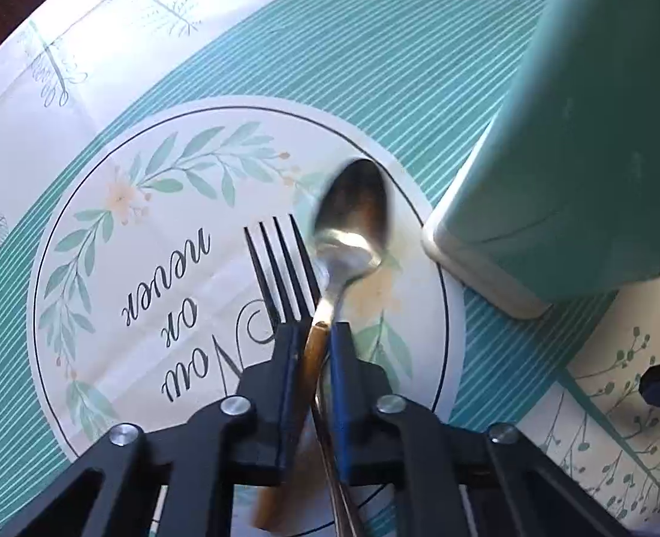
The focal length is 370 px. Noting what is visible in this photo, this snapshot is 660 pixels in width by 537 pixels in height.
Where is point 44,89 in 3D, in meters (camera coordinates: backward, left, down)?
(-0.173, 0.194, -0.117)

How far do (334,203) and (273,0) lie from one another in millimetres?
136

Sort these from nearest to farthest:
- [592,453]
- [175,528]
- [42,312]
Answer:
[175,528] < [592,453] < [42,312]

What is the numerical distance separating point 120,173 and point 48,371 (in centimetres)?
10.6

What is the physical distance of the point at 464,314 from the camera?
13.2 centimetres

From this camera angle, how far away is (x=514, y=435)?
0.071 metres

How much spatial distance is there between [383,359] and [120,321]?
11.0 cm

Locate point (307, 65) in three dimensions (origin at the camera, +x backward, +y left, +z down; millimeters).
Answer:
(-158, 10, -97)

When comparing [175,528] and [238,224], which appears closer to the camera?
[175,528]

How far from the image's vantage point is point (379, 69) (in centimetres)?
15.5

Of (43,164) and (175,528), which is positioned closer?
(175,528)

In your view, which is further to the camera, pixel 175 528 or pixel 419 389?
pixel 419 389

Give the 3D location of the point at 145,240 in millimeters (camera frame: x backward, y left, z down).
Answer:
(-146, 80, -11)

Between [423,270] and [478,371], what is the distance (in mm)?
44

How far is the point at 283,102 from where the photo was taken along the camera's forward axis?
6.07 inches

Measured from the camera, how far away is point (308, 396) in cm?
11.9

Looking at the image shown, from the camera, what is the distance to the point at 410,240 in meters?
0.138

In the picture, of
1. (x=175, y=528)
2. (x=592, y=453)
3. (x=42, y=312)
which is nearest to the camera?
(x=175, y=528)

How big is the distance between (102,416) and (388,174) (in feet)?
0.535

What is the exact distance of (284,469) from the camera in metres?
0.071

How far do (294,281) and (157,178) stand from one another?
80 mm

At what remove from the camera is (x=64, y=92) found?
17.0cm

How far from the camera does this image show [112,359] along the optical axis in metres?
0.138
